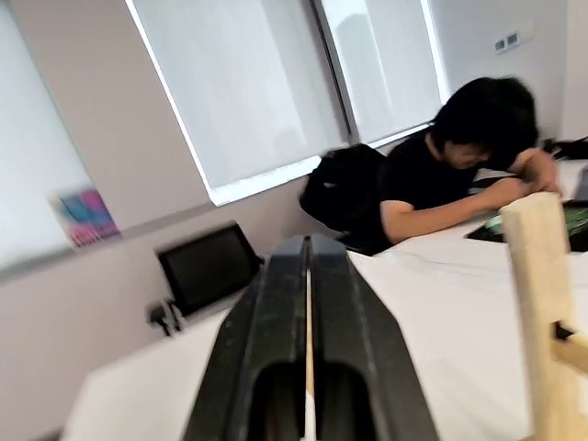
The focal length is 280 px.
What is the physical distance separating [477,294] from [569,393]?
311 mm

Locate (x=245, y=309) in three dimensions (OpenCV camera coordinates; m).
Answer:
(-0.012, 0.018, 0.065)

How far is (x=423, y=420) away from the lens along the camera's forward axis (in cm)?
4.7

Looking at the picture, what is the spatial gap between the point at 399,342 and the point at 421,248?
0.692 meters

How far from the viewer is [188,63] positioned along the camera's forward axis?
4.853ft

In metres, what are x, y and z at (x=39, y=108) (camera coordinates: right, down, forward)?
(-1.127, -0.543, 1.196)

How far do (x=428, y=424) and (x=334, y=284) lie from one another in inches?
1.23

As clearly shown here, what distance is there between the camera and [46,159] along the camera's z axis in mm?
1223

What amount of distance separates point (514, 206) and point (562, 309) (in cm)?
7.0

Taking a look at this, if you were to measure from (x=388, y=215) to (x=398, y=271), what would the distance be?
276 mm

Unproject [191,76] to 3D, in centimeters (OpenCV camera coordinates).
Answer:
(-56.9, -83.9, 149.0)

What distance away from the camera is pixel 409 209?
2.737 feet

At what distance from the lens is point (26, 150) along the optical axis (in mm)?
1193

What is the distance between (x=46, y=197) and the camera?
1238 millimetres

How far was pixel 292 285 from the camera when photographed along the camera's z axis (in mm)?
68

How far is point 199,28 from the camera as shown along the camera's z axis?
1.488 meters

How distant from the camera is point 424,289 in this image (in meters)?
0.519

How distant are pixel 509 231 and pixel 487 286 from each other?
0.364 meters
